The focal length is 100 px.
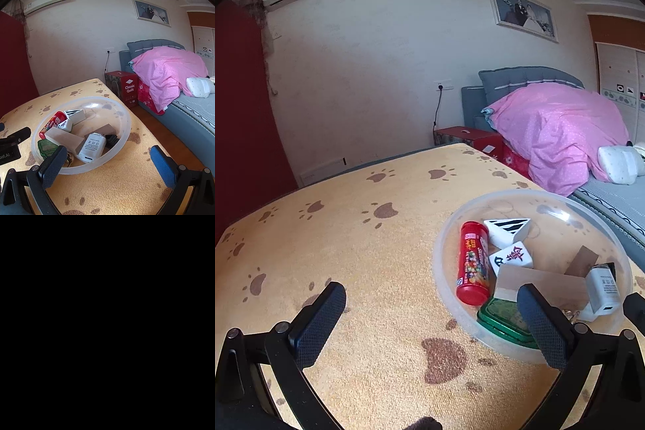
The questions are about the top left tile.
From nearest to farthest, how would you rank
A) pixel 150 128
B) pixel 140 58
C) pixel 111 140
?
pixel 111 140, pixel 150 128, pixel 140 58

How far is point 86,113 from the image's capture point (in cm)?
28.6

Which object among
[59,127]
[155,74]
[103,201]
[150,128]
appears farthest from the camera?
[150,128]

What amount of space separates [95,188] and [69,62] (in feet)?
5.629

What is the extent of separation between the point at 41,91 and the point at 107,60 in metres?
1.256

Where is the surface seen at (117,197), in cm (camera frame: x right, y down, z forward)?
(1.3, 12.1, 9.7)

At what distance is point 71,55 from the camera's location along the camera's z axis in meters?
1.429

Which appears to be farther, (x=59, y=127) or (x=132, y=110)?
(x=132, y=110)

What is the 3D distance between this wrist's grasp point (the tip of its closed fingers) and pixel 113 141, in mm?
37

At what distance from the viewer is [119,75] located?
1367 millimetres

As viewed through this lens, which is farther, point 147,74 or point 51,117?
point 147,74

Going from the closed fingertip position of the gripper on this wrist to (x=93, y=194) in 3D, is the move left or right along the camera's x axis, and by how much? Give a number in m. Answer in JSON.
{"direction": "left", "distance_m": 0.024}

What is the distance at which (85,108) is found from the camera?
31.1cm

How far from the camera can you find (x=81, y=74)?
5.326 feet

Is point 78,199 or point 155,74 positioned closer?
point 78,199

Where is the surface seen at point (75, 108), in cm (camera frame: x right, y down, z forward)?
(-10.3, 0.1, 31.7)

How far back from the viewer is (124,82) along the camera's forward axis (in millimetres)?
1324

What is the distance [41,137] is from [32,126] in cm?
12.8

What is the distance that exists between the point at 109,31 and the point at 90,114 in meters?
1.772

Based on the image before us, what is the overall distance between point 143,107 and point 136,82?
0.393m

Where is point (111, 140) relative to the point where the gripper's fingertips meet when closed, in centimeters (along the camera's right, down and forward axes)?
(0.4, 0.6, 3.4)

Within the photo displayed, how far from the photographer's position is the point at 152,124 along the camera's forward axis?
116.1 centimetres

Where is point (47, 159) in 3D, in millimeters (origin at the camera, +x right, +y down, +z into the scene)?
(-55, 45, 71)

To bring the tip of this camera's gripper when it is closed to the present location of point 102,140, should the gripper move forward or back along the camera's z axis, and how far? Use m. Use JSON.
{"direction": "forward", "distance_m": 0.028}

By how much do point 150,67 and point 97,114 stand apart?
3.656ft

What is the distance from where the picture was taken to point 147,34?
1589mm

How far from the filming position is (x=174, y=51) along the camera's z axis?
1.107m
